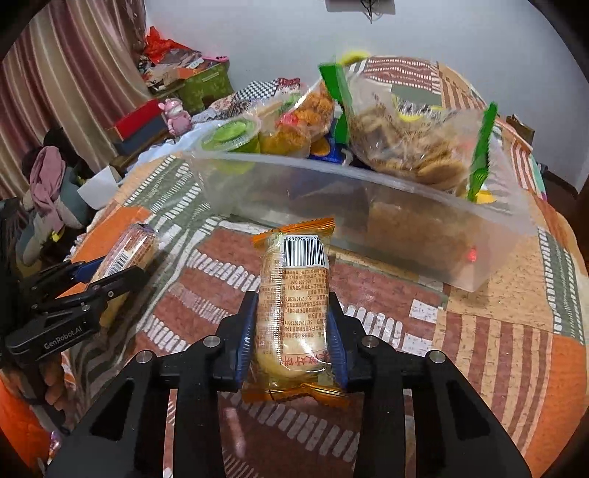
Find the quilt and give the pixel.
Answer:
[496, 349]

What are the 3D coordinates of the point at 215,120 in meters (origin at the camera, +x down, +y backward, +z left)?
(-0.537, -0.846, 0.311)

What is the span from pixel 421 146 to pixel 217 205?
18.3 cm

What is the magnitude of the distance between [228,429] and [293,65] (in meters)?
1.767

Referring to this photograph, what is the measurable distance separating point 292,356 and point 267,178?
4.33 inches

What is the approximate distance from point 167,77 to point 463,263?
1.776m

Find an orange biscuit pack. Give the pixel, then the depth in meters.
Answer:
[292,309], 0.102 meters

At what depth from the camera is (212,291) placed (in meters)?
0.161

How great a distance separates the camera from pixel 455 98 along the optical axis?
308mm

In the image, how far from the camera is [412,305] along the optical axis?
0.127 m

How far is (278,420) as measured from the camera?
0.094 metres

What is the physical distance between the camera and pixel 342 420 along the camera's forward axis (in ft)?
0.291

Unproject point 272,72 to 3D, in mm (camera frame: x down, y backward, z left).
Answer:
(-1259, -1319, 112)

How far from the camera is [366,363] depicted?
0.226ft

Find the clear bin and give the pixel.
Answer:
[405, 228]

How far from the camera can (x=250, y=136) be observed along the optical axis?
6.22 inches

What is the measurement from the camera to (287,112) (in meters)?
0.141

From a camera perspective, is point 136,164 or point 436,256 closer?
point 436,256

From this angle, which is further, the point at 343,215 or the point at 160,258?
the point at 160,258

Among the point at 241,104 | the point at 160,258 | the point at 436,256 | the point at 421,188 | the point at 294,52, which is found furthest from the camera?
the point at 294,52

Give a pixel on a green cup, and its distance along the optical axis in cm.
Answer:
(230, 138), 16.2 cm
